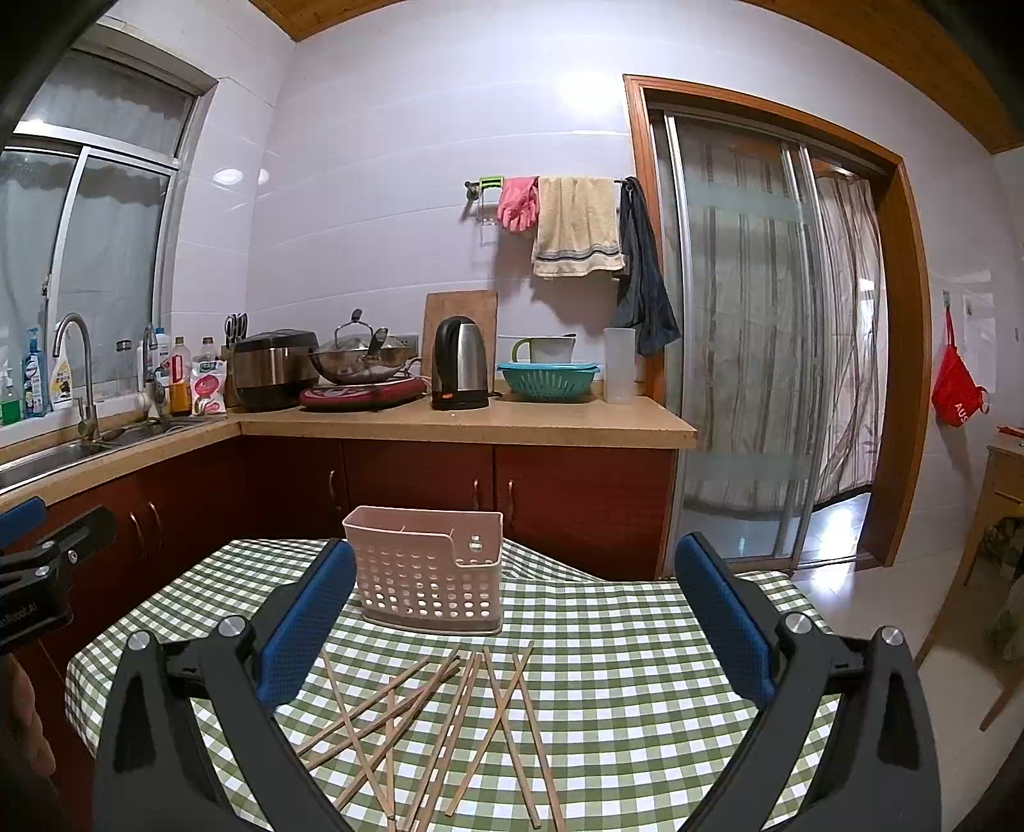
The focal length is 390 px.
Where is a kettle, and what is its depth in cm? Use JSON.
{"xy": [461, 361], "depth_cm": 94.5}
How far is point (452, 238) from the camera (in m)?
1.272
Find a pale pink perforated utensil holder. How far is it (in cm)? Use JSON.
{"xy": [429, 576], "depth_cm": 42.1}
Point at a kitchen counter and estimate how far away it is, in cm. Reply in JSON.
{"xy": [461, 416], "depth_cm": 86.3}
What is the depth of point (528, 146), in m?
1.160
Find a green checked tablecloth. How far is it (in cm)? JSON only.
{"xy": [628, 666], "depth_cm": 37.4}
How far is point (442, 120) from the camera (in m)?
1.171
